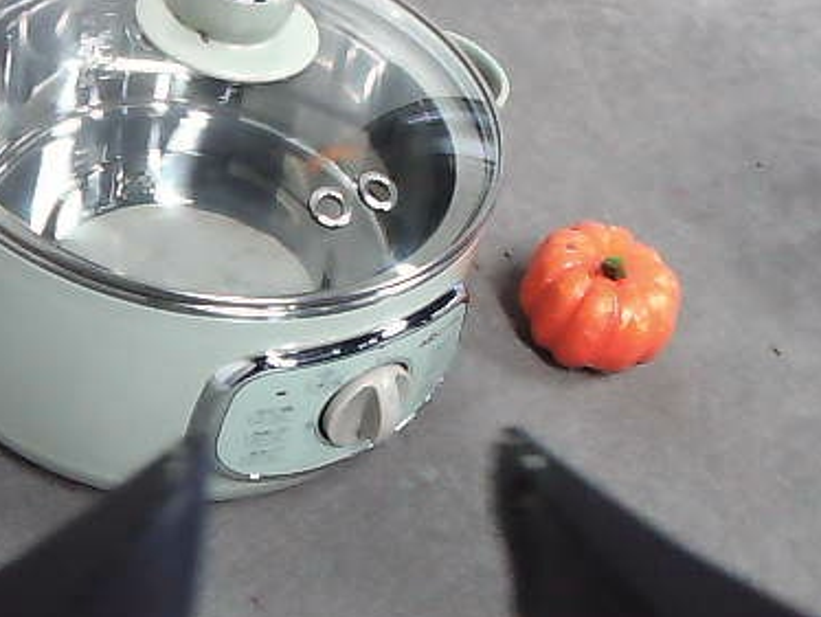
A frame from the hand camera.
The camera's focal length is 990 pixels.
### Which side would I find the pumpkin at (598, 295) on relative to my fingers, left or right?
I'd say right.

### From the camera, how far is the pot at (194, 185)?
Roughly 20.8 in from the viewpoint.

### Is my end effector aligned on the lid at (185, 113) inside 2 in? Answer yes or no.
no

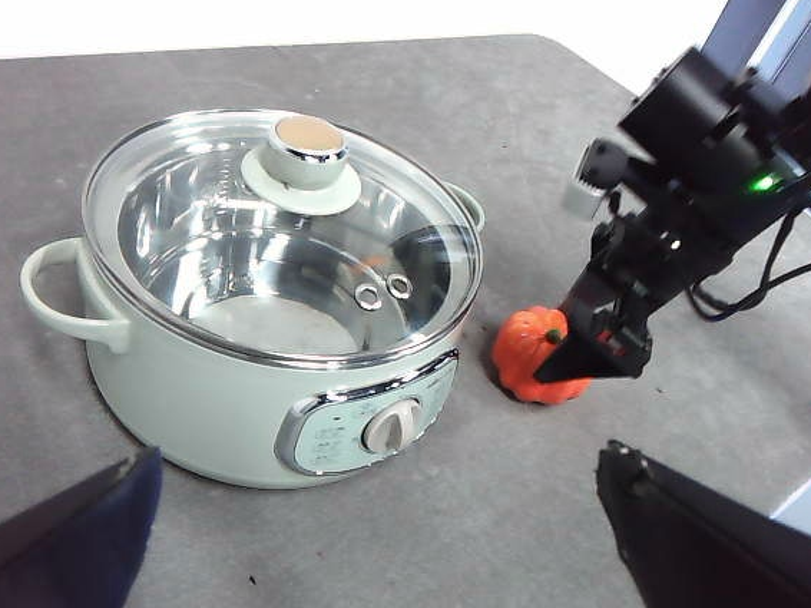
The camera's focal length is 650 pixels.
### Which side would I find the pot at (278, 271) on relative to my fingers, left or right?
I'd say left.

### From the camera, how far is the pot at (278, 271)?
Roughly 20.6 in from the viewpoint.

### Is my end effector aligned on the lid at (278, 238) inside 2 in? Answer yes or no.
no

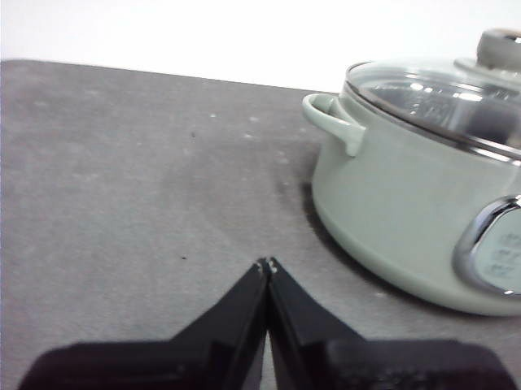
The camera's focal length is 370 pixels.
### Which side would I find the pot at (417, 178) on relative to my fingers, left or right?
I'd say right.

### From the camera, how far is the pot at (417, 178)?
Roughly 9.8 in from the viewpoint.

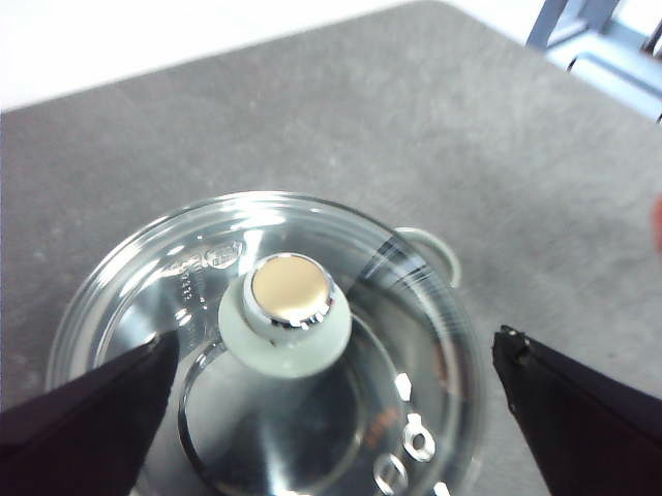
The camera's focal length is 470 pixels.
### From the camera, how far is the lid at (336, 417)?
Roughly 14.2 in from the viewpoint.

